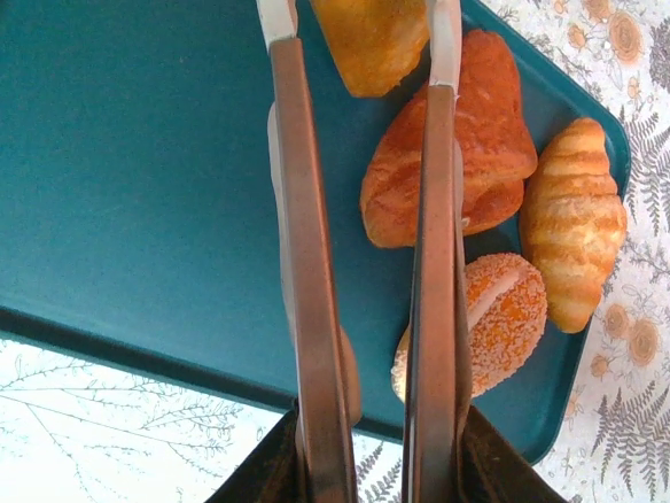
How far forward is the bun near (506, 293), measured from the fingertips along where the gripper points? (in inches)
5.4 inches

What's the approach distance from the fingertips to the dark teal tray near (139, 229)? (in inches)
4.8 inches

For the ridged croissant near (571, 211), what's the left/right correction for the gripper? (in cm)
12.2 centimetres right

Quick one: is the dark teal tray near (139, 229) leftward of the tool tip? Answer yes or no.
yes

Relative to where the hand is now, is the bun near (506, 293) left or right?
right

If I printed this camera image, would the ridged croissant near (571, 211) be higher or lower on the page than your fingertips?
higher

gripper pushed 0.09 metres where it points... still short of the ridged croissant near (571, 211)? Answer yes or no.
yes

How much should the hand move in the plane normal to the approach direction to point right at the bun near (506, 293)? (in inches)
2.8 inches right and 1.7 inches down

